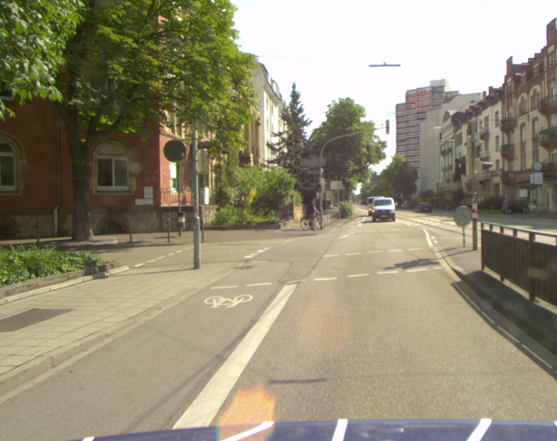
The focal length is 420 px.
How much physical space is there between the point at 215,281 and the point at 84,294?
2.60m

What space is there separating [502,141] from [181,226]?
5088cm

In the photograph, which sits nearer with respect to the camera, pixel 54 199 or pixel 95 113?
pixel 95 113

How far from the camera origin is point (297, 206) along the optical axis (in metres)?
32.8

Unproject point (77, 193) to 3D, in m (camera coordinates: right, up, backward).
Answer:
(-7.93, 1.14, -18.71)

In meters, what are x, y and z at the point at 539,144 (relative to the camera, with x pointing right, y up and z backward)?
(29.89, 8.57, -43.89)

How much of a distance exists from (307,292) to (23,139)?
58.9 ft

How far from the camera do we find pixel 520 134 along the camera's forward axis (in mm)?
49133

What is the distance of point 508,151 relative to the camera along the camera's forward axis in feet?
168

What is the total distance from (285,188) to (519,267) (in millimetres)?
23800

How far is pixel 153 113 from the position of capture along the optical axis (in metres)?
20.1

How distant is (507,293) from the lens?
21.1ft

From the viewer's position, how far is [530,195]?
53883mm

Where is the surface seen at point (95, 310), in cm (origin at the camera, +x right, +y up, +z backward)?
(-294, -148, -768)

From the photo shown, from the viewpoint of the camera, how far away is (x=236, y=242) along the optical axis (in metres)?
18.9

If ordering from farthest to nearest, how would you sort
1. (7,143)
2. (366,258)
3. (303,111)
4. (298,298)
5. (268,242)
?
(303,111)
(7,143)
(268,242)
(366,258)
(298,298)

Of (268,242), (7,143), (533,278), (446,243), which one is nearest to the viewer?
(533,278)

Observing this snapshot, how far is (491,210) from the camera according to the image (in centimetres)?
4644

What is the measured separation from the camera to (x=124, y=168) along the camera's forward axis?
26.9 metres

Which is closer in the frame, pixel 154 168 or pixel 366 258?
pixel 366 258

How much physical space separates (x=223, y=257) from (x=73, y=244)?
768 centimetres

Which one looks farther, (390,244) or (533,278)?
(390,244)

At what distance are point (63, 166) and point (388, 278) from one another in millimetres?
17693
